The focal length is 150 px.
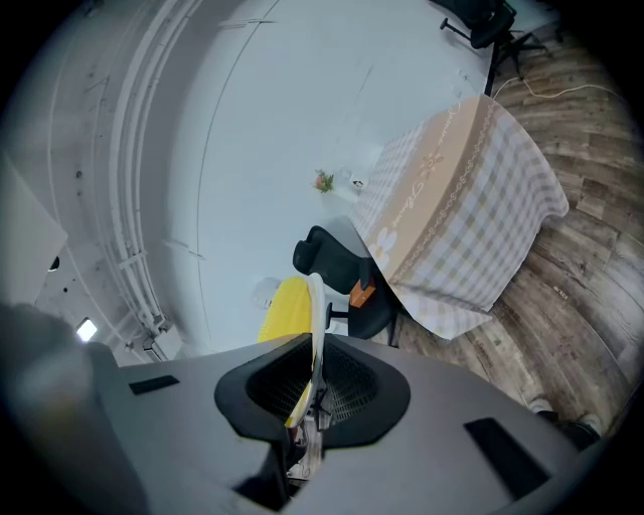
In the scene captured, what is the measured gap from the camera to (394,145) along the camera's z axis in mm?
823

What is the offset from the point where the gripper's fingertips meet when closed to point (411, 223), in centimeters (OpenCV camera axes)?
(28.7, -14.6, 30.0)

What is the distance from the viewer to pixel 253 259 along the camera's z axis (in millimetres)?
1582

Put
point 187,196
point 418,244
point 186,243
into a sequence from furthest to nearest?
point 186,243
point 187,196
point 418,244

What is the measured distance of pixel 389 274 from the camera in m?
0.418

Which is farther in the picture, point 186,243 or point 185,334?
point 185,334

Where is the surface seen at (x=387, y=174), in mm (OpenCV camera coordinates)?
(404, -462, 765)

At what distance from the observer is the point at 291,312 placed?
122mm

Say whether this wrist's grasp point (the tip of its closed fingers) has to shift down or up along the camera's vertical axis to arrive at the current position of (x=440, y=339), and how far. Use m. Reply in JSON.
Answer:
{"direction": "down", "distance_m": 0.529}

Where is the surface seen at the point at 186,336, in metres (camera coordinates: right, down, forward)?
(-3.293, 2.059, 2.812)

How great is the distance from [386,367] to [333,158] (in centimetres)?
132.4

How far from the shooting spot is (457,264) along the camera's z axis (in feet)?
1.223

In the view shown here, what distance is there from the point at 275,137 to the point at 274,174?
0.317 meters

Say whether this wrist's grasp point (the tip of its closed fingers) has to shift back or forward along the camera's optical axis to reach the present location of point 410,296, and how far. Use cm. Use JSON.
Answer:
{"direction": "forward", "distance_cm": 29.9}

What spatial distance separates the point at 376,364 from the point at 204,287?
8.247 feet

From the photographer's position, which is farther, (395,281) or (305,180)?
(305,180)

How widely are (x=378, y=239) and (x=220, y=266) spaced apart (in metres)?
1.815

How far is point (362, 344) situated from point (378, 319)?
3.115 feet

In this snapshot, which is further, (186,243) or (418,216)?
(186,243)

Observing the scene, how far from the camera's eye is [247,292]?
5.944 ft

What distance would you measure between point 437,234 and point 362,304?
92.7 centimetres

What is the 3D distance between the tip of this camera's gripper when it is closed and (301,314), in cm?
1.6

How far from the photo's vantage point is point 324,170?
99.4 centimetres

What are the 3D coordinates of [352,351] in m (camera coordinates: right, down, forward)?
(0.020, 0.055, 0.076)

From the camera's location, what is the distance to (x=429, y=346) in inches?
33.37

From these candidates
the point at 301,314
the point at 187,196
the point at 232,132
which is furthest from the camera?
the point at 187,196

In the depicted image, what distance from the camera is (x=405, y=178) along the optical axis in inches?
21.21
